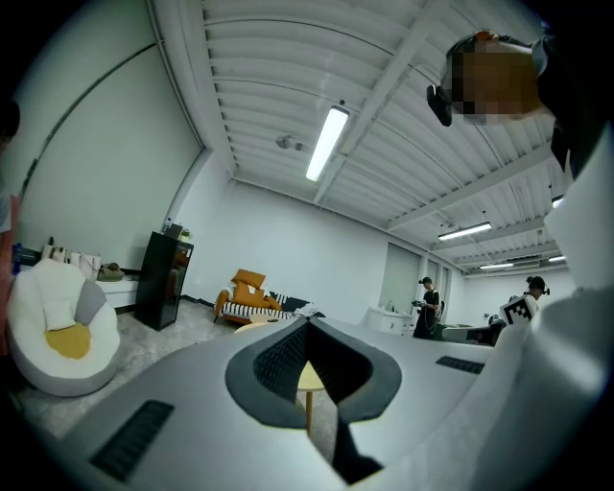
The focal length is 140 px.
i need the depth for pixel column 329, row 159 204.6 centimetres or so.
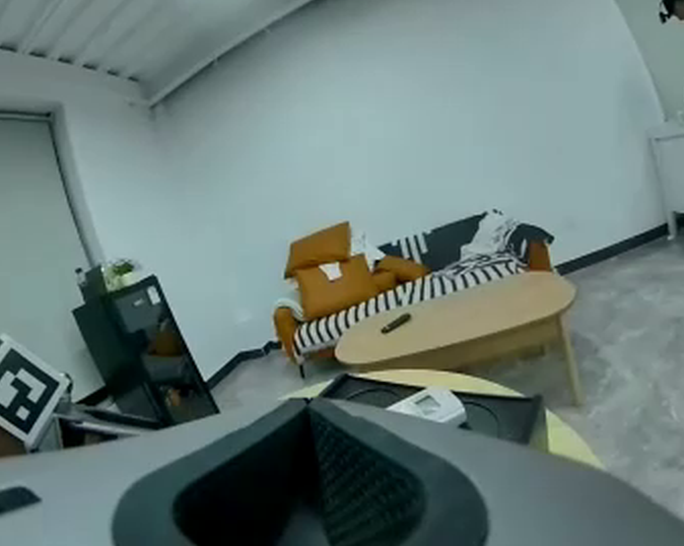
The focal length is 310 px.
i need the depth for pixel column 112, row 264 143.6 centimetres or so.
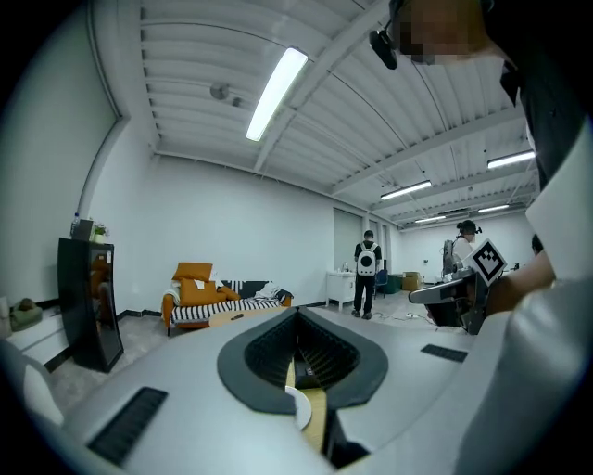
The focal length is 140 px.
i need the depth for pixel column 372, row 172 234.4 centimetres or so.
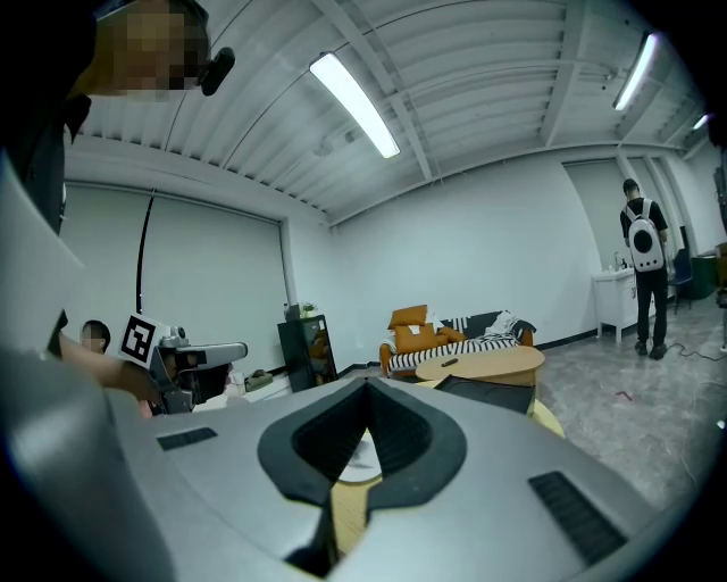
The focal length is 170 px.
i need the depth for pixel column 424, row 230 240.3 centimetres or so.
